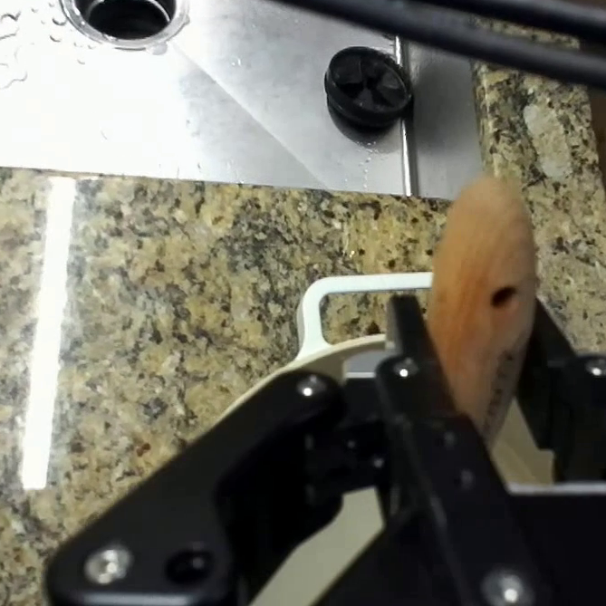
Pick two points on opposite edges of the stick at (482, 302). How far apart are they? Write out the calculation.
True span ≈ 2.2 cm
Opposite edges: (428, 295), (531, 310)
Span in the image = √((531 - 428)² + (310 - 295)²) = 104 px
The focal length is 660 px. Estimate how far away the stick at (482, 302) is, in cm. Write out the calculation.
Distance = focal length · true span / span in the image = 660 · 2.2 / 104 = 14.0 cm
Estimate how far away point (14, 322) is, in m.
0.365
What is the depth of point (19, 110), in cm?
56.4
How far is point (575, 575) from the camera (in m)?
0.081
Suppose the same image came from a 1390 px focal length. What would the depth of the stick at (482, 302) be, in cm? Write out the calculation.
Distance = focal length · true span / span in the image = 1390 · 2.2 / 104 = 29.4 cm
